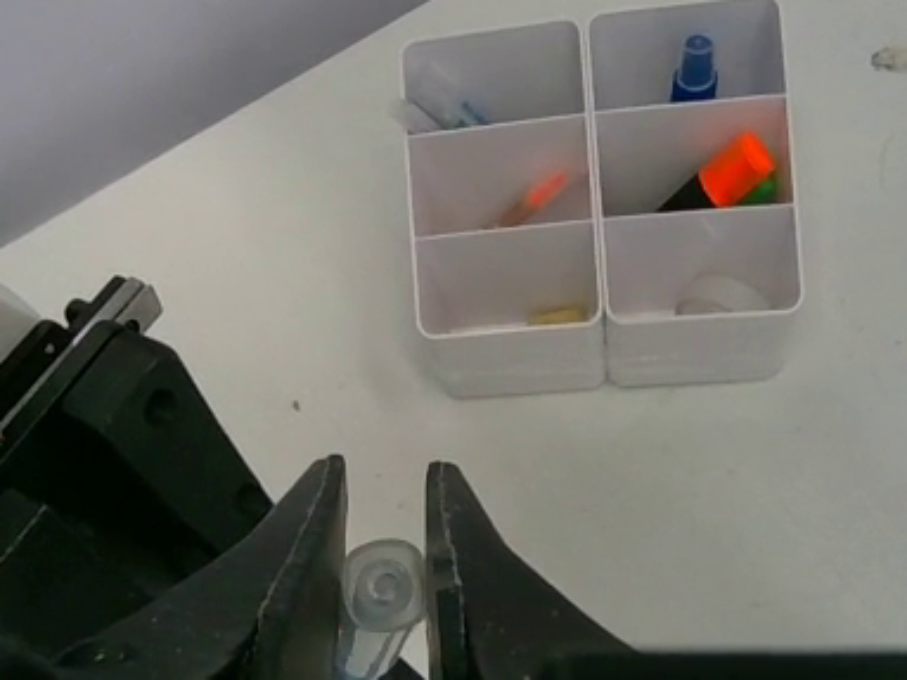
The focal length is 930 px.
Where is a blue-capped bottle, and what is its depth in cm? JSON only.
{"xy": [697, 55], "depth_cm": 44.6}
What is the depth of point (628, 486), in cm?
48.9
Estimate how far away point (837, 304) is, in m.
0.52
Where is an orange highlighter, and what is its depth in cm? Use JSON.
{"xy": [740, 171], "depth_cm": 46.0}
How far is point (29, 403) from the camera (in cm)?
17.2
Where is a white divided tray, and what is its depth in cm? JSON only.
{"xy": [510, 361], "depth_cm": 49.1}
